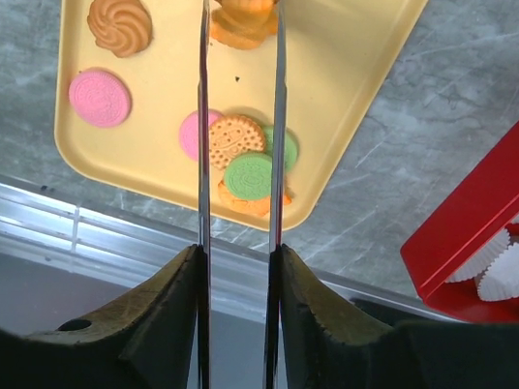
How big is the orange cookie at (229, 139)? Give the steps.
Physical size ≈ 4.2 cm
Opposite edges: (210, 149), (259, 126)
Size in pixels = √((259 − 210)² + (149 − 126)²) = 54 px
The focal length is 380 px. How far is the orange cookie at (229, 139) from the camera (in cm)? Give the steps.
Depth = focal length × physical size / size in pixels = 380 × 4.2 / 54 = 29.6 cm
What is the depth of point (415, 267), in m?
0.345
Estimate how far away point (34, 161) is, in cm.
33.0
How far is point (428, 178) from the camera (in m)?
0.329
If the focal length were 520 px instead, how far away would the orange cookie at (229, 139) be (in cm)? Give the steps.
Depth = focal length × physical size / size in pixels = 520 × 4.2 / 54 = 40.4 cm
